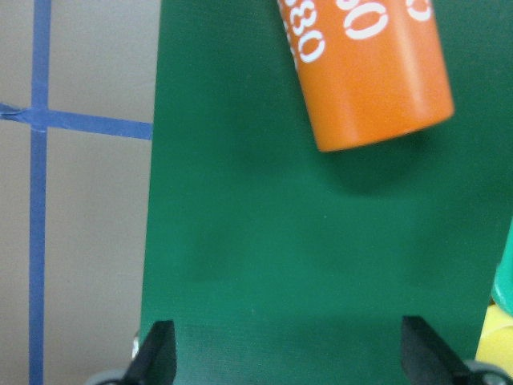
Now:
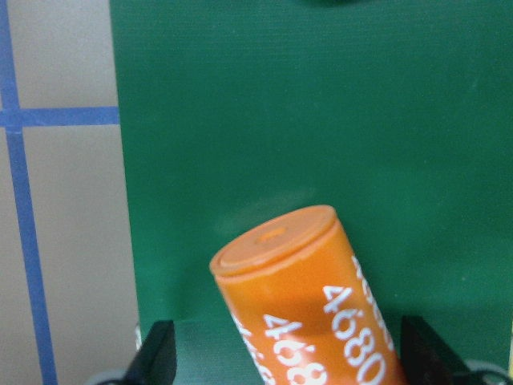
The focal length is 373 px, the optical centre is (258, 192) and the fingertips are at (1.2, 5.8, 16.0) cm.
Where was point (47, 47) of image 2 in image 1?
[84, 56]
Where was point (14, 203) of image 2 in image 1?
[28, 196]
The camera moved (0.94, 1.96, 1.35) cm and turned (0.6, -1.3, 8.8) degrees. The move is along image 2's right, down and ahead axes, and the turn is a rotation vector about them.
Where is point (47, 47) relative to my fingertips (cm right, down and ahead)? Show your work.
In image 1: (84, 56)
Lens distortion: small
Corrected for the turn = (84, 56) rotated by (-0.6, 1.3, -8.8) degrees = (77, 89)
Parallax in y = 89 - 47 = 42 px
Pixels from centre = 89 - 192 = -103 px
Depth = (focal length * move down - pixels from centre * move ahead) / parallax = (373 * 1.96 - (-103) * 1.35) / 42 = (731.08 - (-139.05)) / 42 = 870.13 / 42 = 20.7 cm
Right of the camera = (x - centre x) * depth / focal length = (47 - 258) * 20.7 / 373 = -11.7 cm
Down from the camera = (y - centre y) * depth / focal length = (47 - 192) * 20.7 / 373 = -8.0 cm
From the fingertips = (right, down, depth) - fingertips = (-11.7, -8.0, 20.7) - (1.2, 5.8, 16.0) = (-12.9, -13.8, 4.7) cm
Between the fingers? no
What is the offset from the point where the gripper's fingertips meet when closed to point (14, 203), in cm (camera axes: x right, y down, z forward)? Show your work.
In image 1: (28, 196)
Lens distortion: small
Corrected for the turn = (28, 196) rotated by (-0.6, 1.3, -8.8) degrees = (43, 234)
Parallax in y = 234 - 203 = 31 px
Pixels from centre = 234 - 192 = 42 px
Depth = (focal length * move down - pixels from centre * move ahead) / parallax = (373 * 1.96 - 42 * 1.35) / 31 = (731.08 - 56.7) / 31 = 674.38 / 31 = 21.8 cm
Right of the camera = (x - centre x) * depth / focal length = (14 - 258) * 21.8 / 373 = -14.3 cm
Down from the camera = (y - centre y) * depth / focal length = (203 - 192) * 21.8 / 373 = 0.6 cm
From the fingertips = (right, down, depth) - fingertips = (-14.3, 0.6, 21.8) - (1.2, 5.8, 16.0) = (-15.5, -5.2, 5.8) cm
Between the fingers? no
